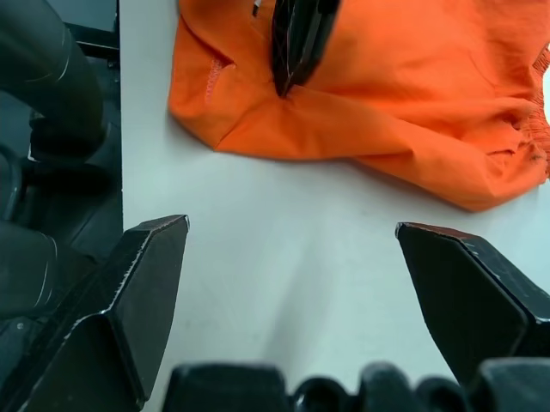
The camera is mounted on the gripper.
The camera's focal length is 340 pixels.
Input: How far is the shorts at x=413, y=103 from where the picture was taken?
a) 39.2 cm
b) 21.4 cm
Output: b) 21.4 cm
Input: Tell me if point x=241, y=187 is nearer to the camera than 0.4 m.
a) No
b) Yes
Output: b) Yes
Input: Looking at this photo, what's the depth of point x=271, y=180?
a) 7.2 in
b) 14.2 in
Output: a) 7.2 in
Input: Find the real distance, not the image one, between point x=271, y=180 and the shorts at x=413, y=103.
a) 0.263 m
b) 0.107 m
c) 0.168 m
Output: b) 0.107 m
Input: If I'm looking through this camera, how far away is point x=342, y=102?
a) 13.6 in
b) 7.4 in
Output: b) 7.4 in
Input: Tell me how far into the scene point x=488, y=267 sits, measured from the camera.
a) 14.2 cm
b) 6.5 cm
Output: b) 6.5 cm
